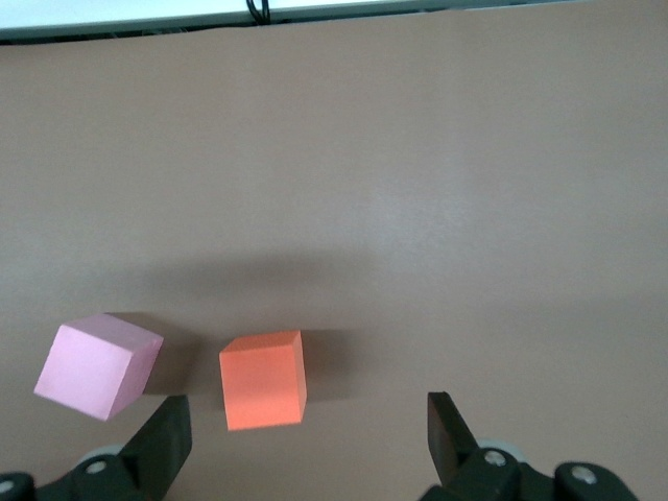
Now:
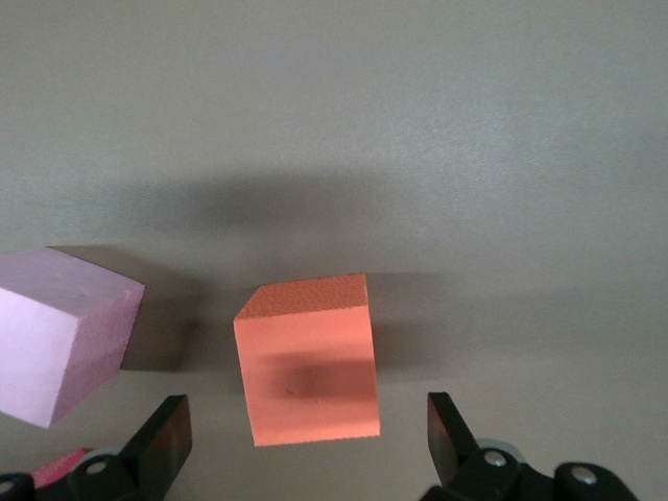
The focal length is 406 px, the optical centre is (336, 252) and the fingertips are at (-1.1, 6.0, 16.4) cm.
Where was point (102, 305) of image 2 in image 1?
[142, 346]
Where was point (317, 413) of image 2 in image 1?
[265, 409]
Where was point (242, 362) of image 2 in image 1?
[223, 378]
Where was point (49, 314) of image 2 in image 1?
[115, 350]
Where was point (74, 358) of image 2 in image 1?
[125, 377]
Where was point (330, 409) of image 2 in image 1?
[272, 406]
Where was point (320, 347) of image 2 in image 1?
[268, 368]
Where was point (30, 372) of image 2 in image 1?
[100, 384]
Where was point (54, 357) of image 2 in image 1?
[115, 376]
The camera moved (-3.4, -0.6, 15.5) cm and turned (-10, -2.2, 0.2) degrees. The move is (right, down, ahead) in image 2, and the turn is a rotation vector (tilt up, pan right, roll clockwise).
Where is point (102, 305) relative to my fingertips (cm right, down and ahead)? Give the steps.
In image 1: (142, 346)
Lens distortion: small
With the camera's turn undone = (142, 346) rotated by (10, 2.2, -0.2) degrees = (165, 273)
Parallax in x = 165 − 102 = 63 px
Pixels from centre = 165 − 336 = -171 px
Depth = (focal length × move right − pixels from centre × move ahead) ÷ parallax = (406 × (-3.4) − (-171) × 15.5) ÷ 63 = (-1380.4 − (-2650.5)) ÷ 63 = 1270.1 ÷ 63 = 20.2 cm
Right of the camera ≈ -11.8 cm
Down from the camera ≈ 2.7 cm
From the fingertips = (right, down, depth) − fingertips = (-11.8, 2.7, 20.2) − (-1.1, 6.0, 16.4) = (-10.7, -3.3, 3.8) cm
Between the fingers? no
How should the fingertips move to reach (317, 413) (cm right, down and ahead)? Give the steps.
In image 1: (265, 409)
Lens distortion: small
With the camera's turn undone = (265, 409) rotated by (10, 2.2, -0.2) degrees = (284, 332)
Parallax in y = 332 − 413 = -81 px
Pixels from centre = 332 − 252 = 80 px
Depth = (focal length × move down − pixels from centre × move ahead) ÷ parallax = (406 × (-0.6) − 80 × 15.5) ÷ (-81) = (-243.6 − 1240) ÷ (-81) = -1483.6 ÷ (-81) = 18.3 cm
Right of the camera = (x − centre x) × depth ÷ focal length = (317 − 336) × 18.3 ÷ 406 = -0.9 cm
Down from the camera = (y − centre y) × depth ÷ focal length = (413 − 252) × 18.3 ÷ 406 = 7.3 cm
From the fingertips = (right, down, depth) − fingertips = (-0.9, 7.3, 18.3) − (-1.1, 6.0, 16.4) = (0.2, 1.3, 1.9) cm
Between the fingers? no
